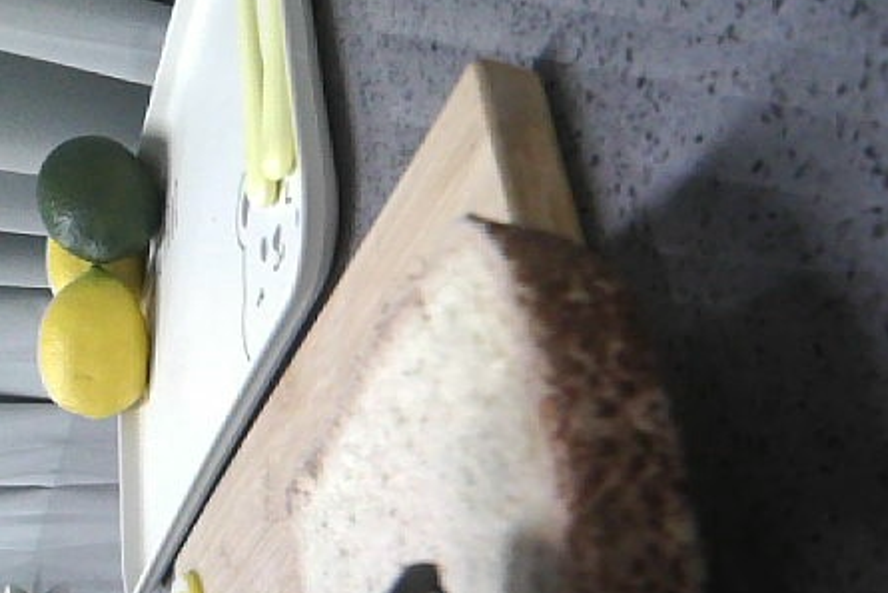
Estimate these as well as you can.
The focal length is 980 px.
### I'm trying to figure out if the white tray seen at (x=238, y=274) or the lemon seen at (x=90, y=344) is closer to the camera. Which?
The white tray

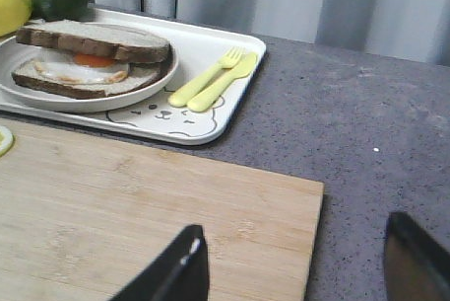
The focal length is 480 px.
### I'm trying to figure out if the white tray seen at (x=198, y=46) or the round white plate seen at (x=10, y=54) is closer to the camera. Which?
The round white plate

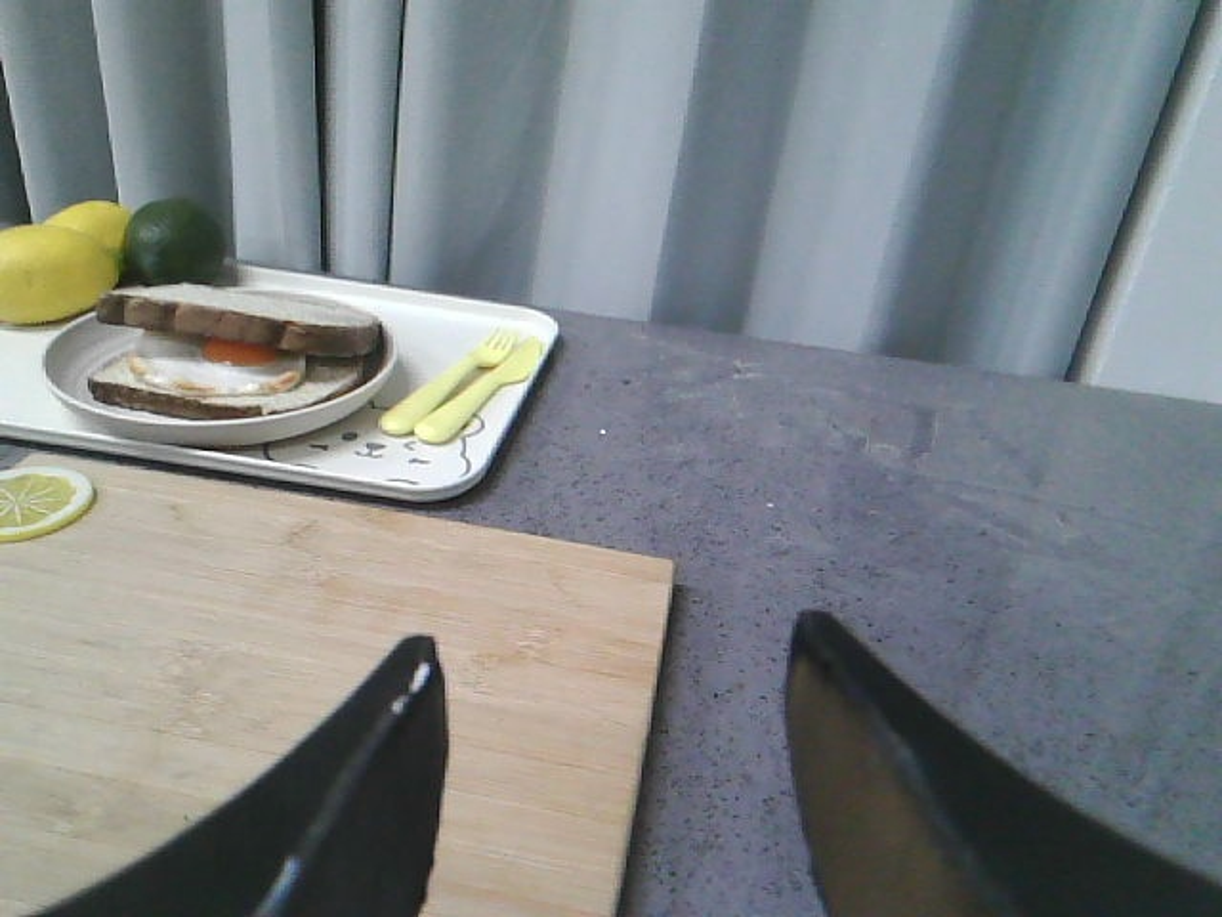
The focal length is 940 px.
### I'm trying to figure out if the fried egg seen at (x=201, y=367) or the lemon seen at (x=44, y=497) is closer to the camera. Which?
The lemon

